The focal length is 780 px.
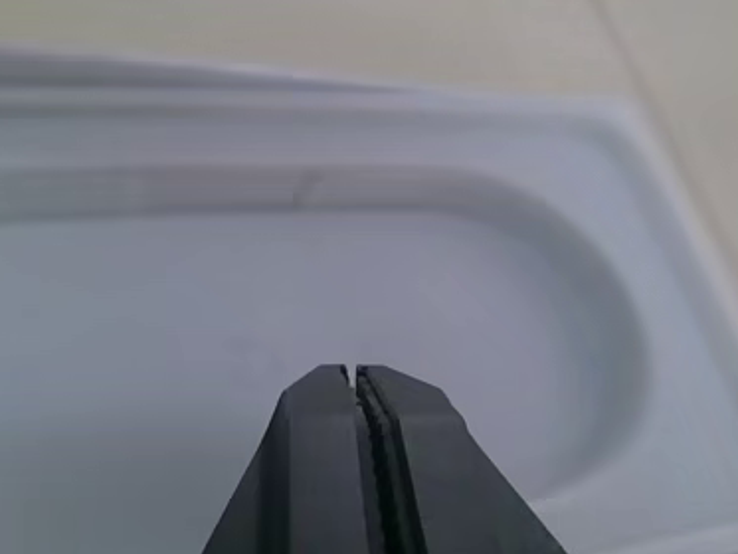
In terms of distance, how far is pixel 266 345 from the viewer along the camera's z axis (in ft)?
0.392

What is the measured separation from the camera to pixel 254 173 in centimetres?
13.5

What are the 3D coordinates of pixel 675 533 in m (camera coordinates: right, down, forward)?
(0.055, 0.046, 0.142)

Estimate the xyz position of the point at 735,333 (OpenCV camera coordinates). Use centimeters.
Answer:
(8.3, 1.3, 18.7)

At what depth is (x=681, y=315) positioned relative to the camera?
179 millimetres

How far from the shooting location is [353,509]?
65 mm

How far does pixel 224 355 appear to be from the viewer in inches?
4.63

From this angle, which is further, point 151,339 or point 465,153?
point 465,153

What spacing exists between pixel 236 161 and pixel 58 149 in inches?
1.16

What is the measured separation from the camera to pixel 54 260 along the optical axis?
0.376 feet

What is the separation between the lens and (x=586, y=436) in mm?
148

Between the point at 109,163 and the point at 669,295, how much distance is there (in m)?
0.123

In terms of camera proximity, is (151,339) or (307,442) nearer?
(307,442)

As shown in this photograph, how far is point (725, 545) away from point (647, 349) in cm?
4.0

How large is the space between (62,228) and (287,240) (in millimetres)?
37

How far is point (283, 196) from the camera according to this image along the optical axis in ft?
0.452

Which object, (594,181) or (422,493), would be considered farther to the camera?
(594,181)
